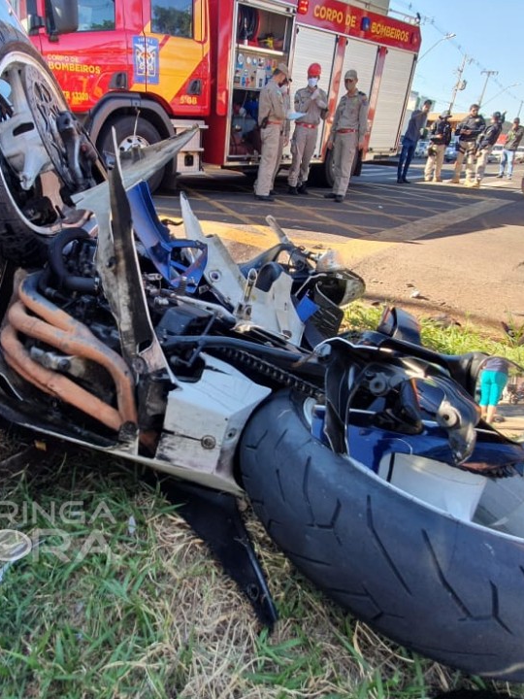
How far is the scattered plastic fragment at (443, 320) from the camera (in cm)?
333.6
